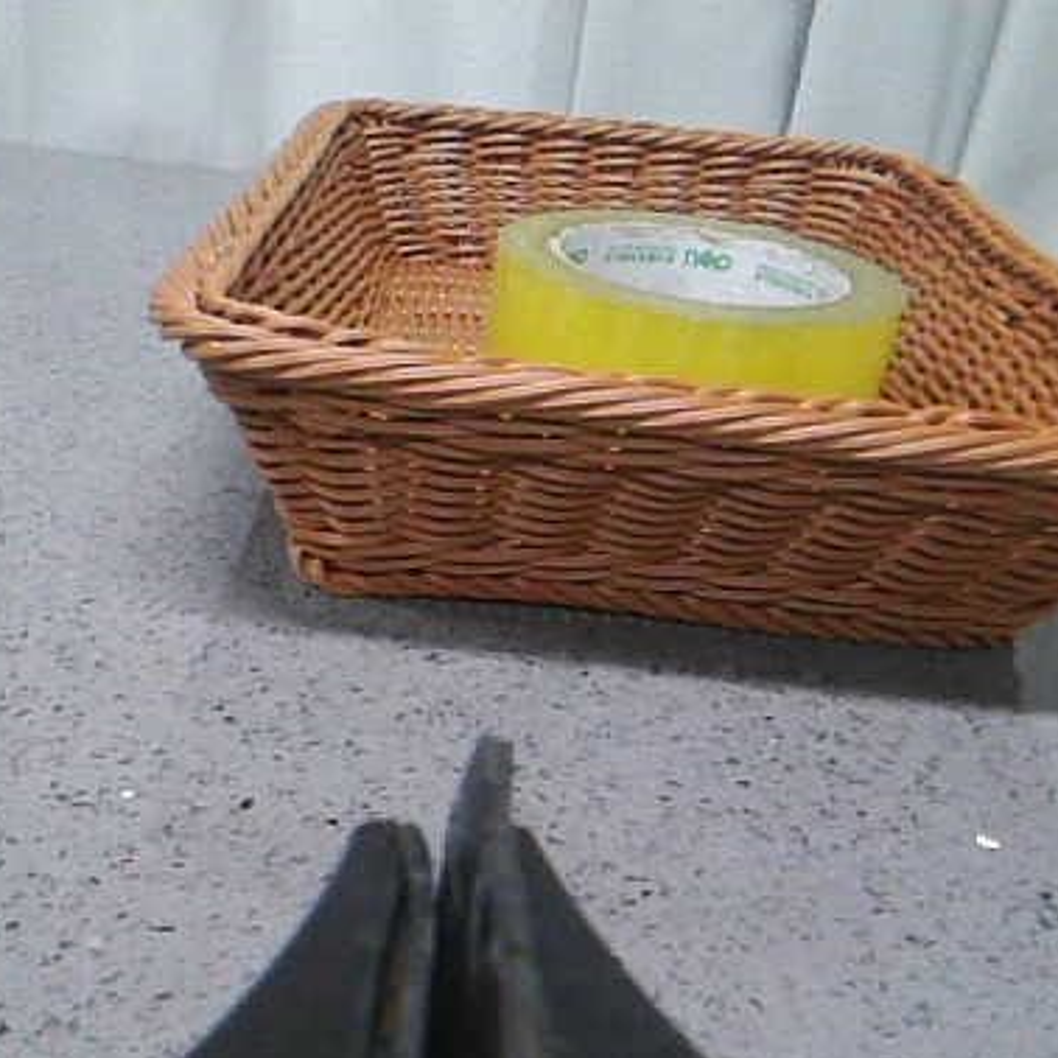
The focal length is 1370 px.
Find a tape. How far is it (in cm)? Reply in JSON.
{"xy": [698, 309], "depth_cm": 33.0}
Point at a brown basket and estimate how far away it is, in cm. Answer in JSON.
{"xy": [1042, 435], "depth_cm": 26.5}
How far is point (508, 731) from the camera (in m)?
0.282
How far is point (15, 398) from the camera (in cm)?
40.9
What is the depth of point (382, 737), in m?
0.267
